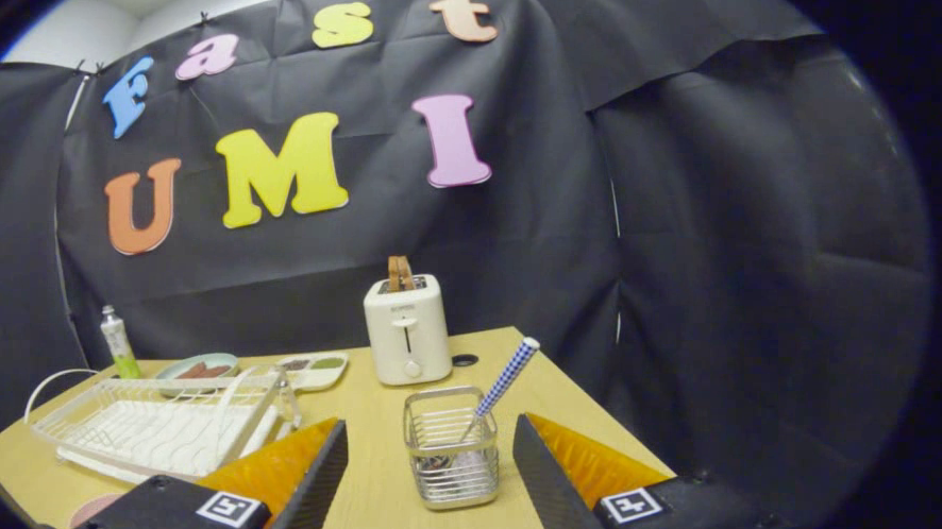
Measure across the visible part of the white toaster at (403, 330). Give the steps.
Actual span ≈ 12.0 cm
Endpoints: (369, 337), (446, 323)
Span in pixels = √((446 - 369)² + (337 - 323)²) = 78 px
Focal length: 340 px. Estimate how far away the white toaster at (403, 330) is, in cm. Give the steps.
Distance = focal length × actual span / span in pixels = 340 × 12.0 / 78 = 52.3 cm
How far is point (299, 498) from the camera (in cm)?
7.7
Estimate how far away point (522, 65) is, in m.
0.78
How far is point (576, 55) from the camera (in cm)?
70.2
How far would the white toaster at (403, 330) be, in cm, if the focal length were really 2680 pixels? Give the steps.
Distance = focal length × actual span / span in pixels = 2680 × 12.0 / 78 = 412.3 cm
